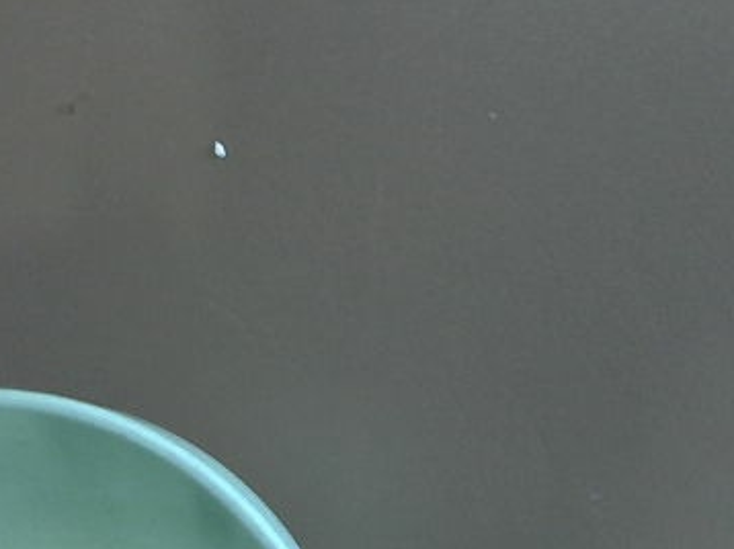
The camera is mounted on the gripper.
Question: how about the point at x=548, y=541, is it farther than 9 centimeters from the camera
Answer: Yes.

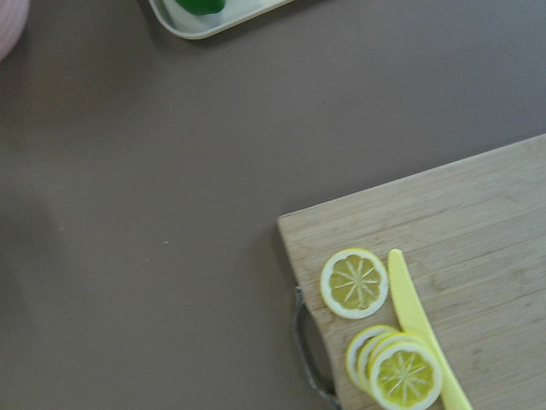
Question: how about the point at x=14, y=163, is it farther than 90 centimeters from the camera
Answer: No.

